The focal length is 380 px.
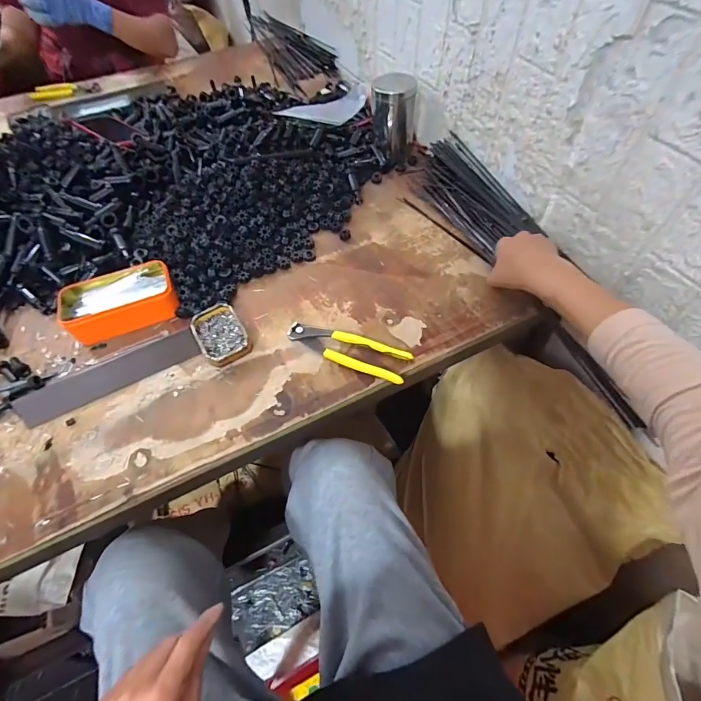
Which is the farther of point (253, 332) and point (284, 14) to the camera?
point (284, 14)

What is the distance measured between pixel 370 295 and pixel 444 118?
370 mm

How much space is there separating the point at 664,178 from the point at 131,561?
705 mm

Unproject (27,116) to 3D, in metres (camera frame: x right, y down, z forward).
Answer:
(-0.726, -0.525, 0.852)

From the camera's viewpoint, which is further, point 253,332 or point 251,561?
point 251,561

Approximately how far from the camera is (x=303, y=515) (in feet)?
1.578

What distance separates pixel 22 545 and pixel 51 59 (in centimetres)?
181.6

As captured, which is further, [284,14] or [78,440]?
[284,14]

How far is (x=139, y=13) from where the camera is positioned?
956mm

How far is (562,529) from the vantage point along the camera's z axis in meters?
0.659

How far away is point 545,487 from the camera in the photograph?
67.3 centimetres

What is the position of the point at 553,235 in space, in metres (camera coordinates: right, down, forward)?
(0.298, -0.168, 0.557)

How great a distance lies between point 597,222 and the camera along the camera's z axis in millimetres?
494

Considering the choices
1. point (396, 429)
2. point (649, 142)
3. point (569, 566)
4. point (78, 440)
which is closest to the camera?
point (649, 142)

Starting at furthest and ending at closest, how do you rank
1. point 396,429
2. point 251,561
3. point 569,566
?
point 396,429 > point 251,561 > point 569,566

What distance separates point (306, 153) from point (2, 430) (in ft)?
2.034

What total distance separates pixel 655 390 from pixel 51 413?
64.2 centimetres

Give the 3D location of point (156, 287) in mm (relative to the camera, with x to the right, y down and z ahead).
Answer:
(-283, -92, 555)

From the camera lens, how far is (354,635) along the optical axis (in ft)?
1.358

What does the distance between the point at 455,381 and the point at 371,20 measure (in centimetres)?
72.1

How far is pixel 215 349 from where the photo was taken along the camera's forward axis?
19.79 inches

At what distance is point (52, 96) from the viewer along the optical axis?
0.923 meters

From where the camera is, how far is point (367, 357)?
19.49 inches
